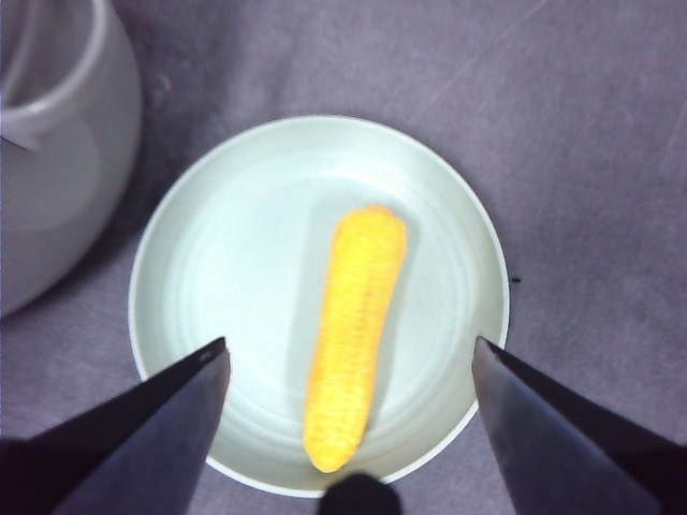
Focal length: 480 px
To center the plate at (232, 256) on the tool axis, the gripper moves 2.7 inches left and 1.2 inches down.
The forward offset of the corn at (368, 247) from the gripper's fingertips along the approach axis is 4.6 inches.
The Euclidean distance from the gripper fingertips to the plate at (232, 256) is 6.6 inches.
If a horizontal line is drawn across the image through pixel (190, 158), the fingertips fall below it.
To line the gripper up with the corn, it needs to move 0.3 inches right.
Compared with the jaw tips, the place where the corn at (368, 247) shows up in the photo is higher.
